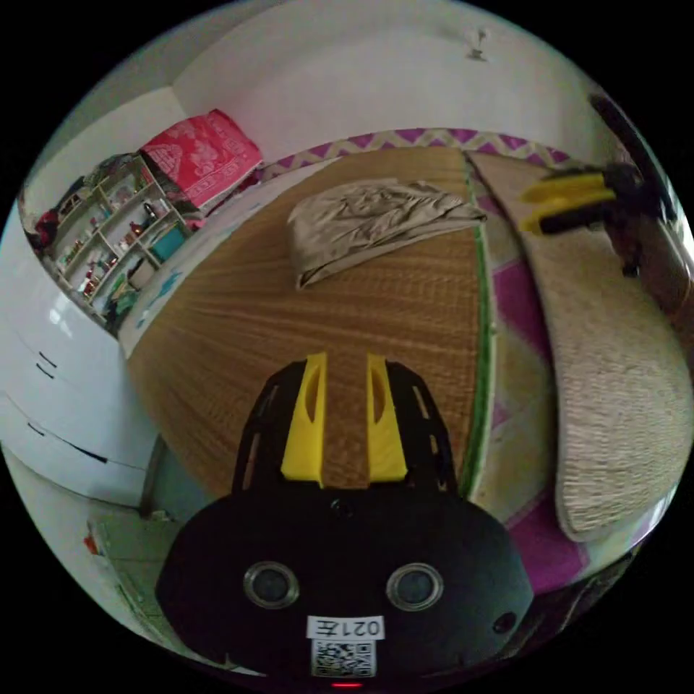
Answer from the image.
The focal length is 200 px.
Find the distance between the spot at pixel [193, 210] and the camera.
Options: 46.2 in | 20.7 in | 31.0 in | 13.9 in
46.2 in
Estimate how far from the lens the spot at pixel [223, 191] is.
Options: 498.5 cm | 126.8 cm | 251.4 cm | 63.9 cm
126.8 cm
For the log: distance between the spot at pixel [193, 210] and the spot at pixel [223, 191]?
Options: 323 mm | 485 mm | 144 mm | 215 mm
323 mm
